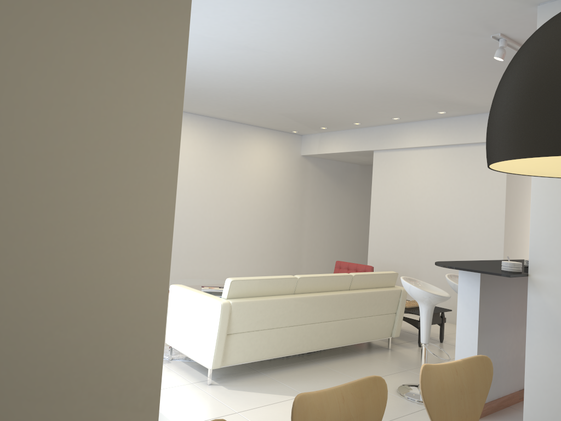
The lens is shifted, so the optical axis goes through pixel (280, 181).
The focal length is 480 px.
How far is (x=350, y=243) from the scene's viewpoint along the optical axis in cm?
1133

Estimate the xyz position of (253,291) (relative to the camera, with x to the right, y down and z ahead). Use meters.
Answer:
(-0.24, 1.00, 4.41)

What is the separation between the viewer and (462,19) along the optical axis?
13.0ft

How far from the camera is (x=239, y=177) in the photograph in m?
9.39

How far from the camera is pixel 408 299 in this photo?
26.4 feet

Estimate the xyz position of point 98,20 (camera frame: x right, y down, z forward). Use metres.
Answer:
(-0.73, -0.65, 1.96)

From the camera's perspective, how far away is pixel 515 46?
4.46 m

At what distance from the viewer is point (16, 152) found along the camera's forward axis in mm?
1770

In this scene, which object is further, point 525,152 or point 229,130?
point 229,130

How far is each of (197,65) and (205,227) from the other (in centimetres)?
388

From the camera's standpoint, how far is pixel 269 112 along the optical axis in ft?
26.9

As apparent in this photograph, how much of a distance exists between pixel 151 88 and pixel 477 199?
20.7 feet

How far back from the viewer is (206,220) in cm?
892

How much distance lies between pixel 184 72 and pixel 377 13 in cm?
232

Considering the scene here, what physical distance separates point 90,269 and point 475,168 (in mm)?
6591

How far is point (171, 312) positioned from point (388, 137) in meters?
5.26

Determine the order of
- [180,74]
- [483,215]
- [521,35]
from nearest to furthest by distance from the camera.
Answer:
1. [180,74]
2. [521,35]
3. [483,215]

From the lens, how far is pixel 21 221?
1.78 metres

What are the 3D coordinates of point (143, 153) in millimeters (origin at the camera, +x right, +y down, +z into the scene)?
(-585, -122, 2076)

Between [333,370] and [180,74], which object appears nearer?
[180,74]

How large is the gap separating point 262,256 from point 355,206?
2894 mm

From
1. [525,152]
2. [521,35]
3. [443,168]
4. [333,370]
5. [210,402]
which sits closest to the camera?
[525,152]

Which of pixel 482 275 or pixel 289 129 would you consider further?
pixel 289 129
